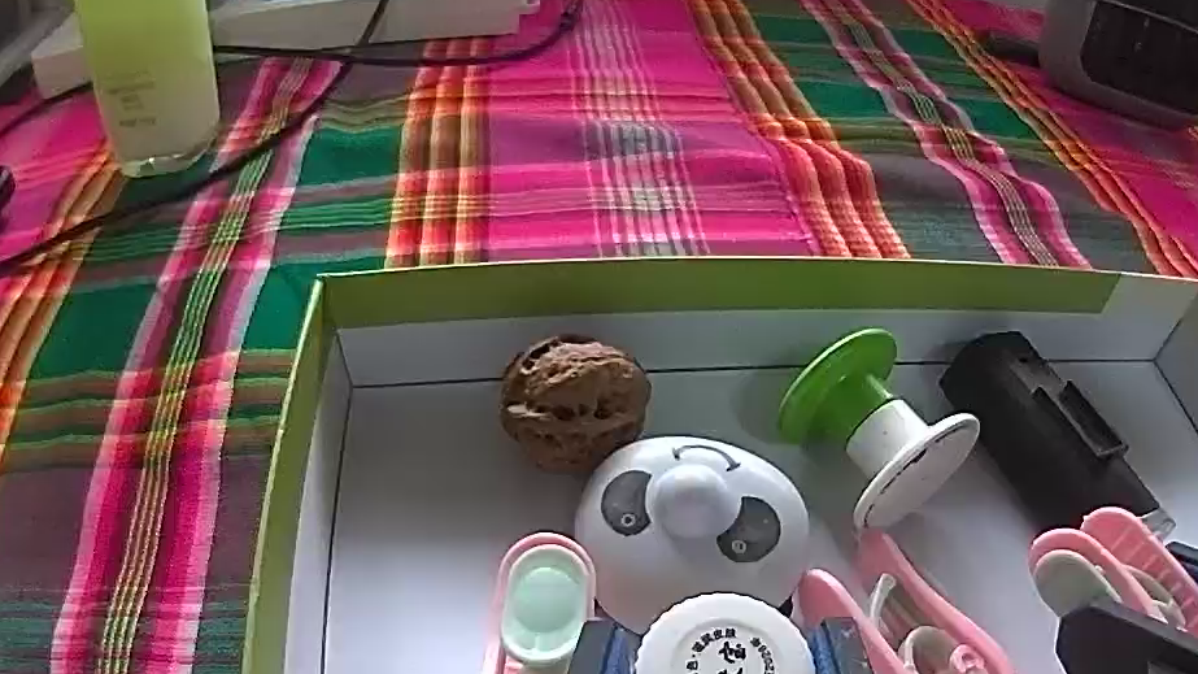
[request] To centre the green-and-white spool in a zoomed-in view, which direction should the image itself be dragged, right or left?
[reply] Left.
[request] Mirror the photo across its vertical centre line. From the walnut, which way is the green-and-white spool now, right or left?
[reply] Left.
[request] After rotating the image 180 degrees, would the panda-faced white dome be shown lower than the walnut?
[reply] No.
